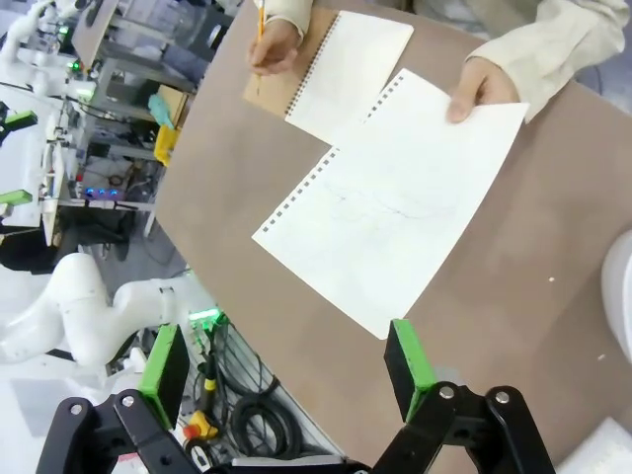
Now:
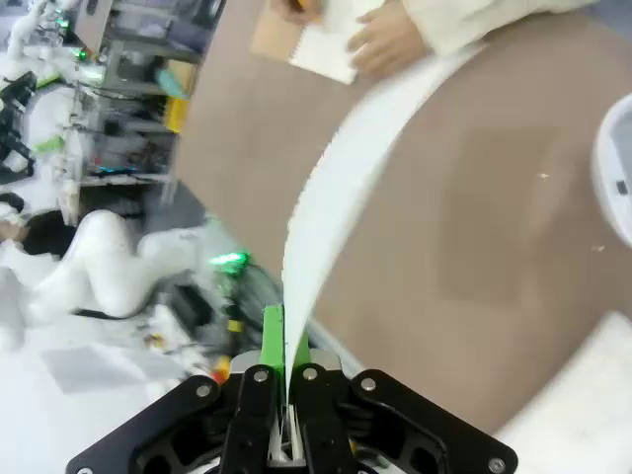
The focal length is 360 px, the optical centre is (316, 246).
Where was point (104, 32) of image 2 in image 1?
[99, 46]
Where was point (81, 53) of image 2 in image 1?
[74, 65]
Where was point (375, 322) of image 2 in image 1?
[357, 408]
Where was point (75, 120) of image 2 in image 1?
[59, 134]
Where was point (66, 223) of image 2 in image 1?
[43, 243]
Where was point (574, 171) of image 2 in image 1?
[583, 277]
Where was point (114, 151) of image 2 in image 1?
[95, 171]
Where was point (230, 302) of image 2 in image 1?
[207, 359]
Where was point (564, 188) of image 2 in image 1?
[571, 294]
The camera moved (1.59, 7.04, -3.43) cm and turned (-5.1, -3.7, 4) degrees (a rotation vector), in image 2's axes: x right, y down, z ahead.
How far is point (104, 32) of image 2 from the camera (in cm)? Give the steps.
Same point in image 1: (99, 46)
Lens distortion: too large to triangulate
Depth by eye ~ 143.5 cm
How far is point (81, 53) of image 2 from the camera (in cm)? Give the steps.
Same point in image 1: (74, 65)
Lens distortion: too large to triangulate
Depth by eye ~ 176.6 cm
